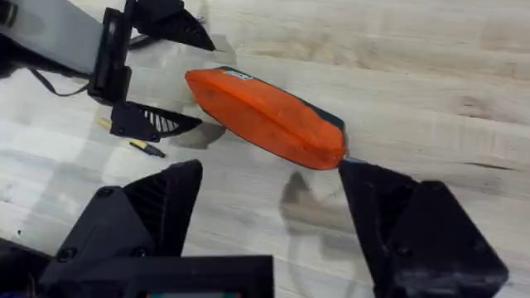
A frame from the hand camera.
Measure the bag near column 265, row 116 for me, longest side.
Approximately 8.8 inches.
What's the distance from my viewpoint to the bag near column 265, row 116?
Approximately 13.9 inches.
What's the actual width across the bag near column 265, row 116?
Approximately 3.3 inches.
